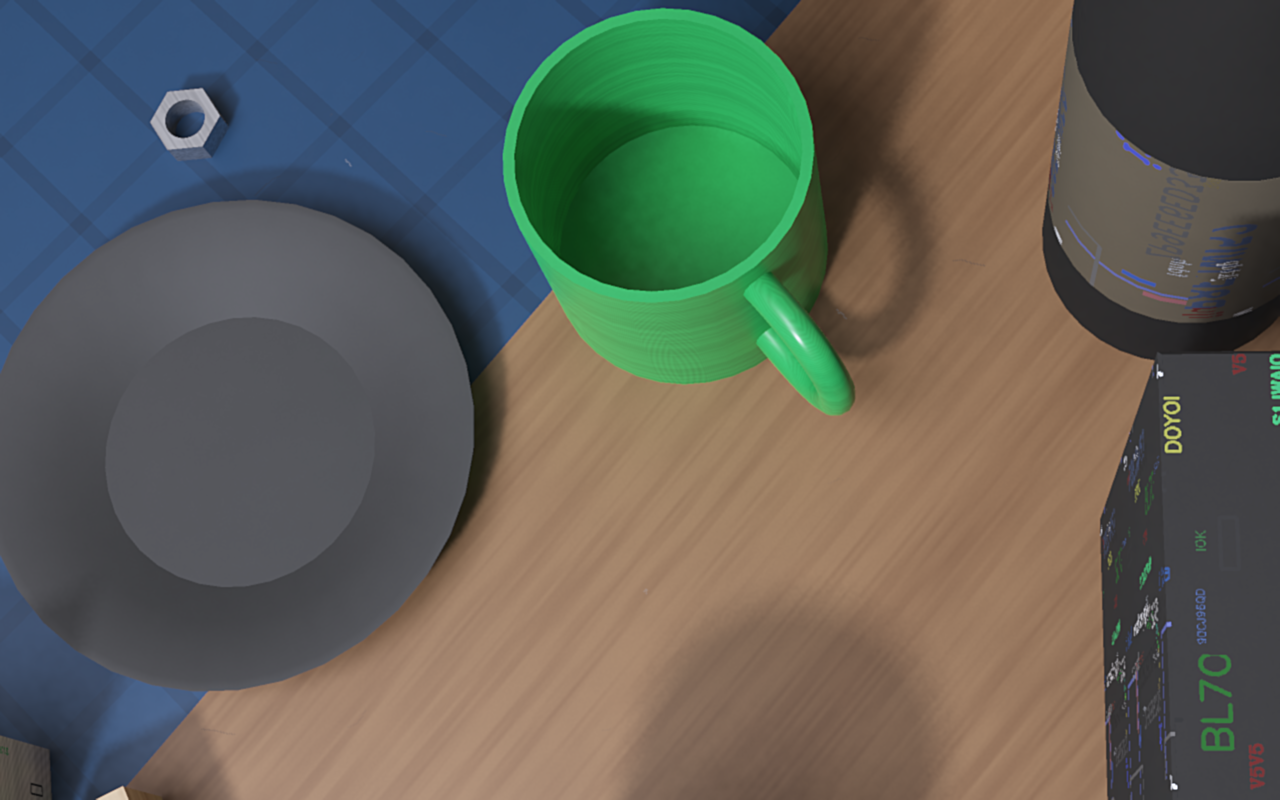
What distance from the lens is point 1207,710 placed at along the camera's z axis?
455mm

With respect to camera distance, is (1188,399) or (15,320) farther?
(15,320)

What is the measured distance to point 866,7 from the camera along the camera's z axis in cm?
69.1

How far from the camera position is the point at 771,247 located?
59.0cm

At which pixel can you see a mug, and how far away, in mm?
[677,202], 679 mm

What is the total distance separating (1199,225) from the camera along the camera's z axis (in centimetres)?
53.9

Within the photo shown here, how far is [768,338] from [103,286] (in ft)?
0.667

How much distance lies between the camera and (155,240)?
683 millimetres

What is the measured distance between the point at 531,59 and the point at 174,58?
115mm

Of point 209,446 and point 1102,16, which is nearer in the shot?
point 1102,16

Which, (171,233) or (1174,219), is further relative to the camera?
(171,233)

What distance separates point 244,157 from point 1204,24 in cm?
34.3

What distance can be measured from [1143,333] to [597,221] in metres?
0.165

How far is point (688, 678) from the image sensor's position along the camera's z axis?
0.646 meters

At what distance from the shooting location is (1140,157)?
516 millimetres

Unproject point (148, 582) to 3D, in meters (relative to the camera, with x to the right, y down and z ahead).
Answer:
(-0.145, 0.054, 0.666)

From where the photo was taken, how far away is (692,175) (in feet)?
2.231

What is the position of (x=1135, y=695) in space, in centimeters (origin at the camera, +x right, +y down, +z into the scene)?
(11.7, 7.0, 53.3)
